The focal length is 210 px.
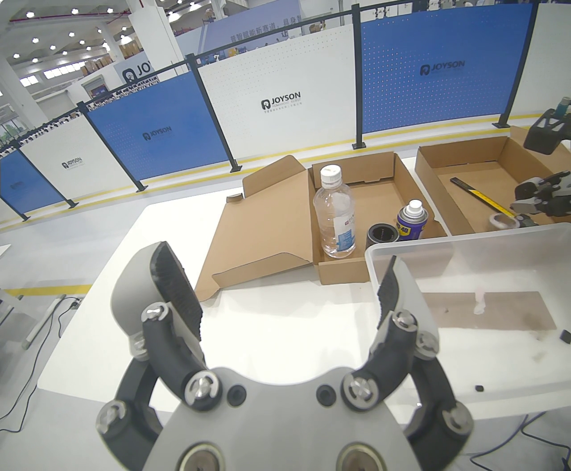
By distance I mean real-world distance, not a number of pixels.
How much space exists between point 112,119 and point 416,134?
134.52 inches

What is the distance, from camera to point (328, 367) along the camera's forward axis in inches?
12.20

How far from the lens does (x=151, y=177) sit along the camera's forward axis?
2.967 metres

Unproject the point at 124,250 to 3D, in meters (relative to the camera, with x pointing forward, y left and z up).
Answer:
(0.626, 0.472, -0.019)

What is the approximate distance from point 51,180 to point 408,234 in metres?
4.864

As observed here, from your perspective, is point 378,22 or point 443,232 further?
point 378,22

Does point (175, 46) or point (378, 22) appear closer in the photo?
point (378, 22)

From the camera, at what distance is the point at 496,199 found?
43.0 centimetres

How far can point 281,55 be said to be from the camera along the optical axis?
185.4 centimetres

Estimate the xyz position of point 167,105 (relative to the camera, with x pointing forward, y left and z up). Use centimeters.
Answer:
(223.0, 123.0, 150.2)

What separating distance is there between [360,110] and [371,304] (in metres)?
2.377

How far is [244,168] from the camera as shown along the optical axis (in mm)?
2622

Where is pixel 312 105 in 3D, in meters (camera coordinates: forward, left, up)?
(2.145, -0.313, 1.425)

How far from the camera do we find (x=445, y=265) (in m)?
0.331

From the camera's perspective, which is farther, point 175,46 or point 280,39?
point 175,46

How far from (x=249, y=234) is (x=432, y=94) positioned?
255.4cm

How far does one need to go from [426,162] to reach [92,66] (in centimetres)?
367.3

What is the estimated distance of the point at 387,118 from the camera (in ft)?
7.139

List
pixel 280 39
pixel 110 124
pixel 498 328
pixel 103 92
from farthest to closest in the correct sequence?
1. pixel 110 124
2. pixel 103 92
3. pixel 280 39
4. pixel 498 328

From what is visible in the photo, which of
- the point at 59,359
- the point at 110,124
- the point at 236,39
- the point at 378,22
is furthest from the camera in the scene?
the point at 110,124

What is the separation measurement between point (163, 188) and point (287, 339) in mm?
3138

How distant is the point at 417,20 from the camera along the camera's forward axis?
1.550m

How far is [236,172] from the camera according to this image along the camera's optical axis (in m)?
2.596
